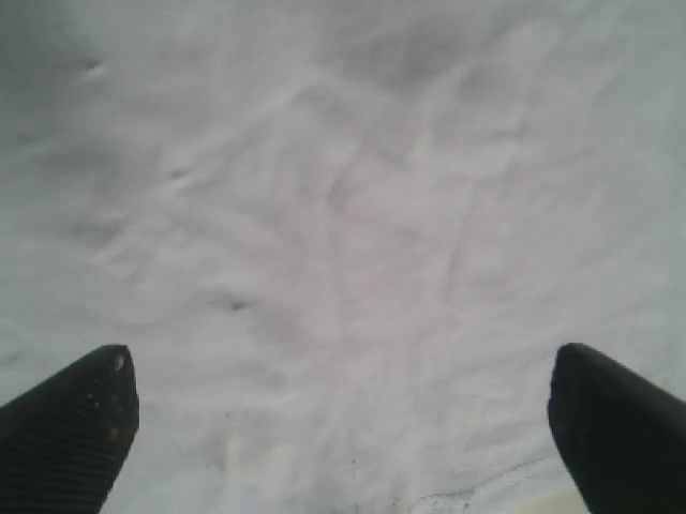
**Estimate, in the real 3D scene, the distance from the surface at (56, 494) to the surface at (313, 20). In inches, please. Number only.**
4.8

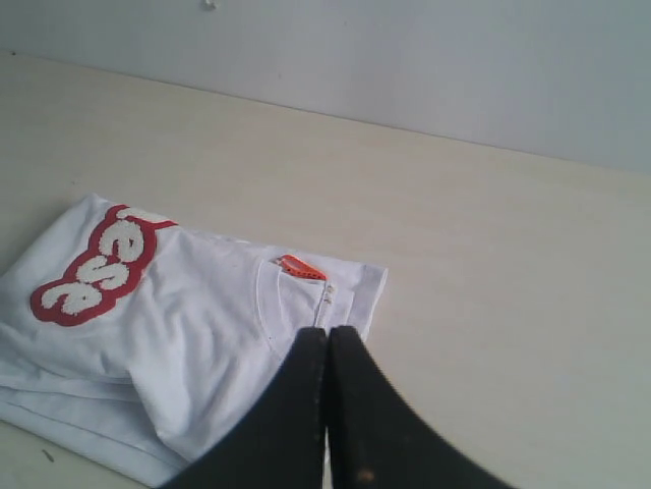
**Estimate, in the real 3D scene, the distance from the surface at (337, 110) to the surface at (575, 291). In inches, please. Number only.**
13.6

